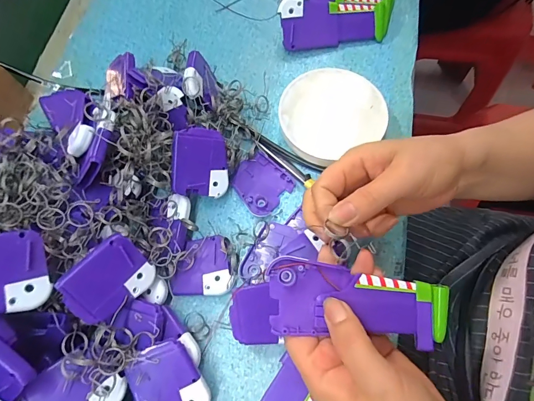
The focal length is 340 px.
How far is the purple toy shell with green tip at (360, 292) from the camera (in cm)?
23.8
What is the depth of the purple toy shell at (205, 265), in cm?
31.5
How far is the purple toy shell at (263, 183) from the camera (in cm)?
34.8
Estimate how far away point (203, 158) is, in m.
0.314
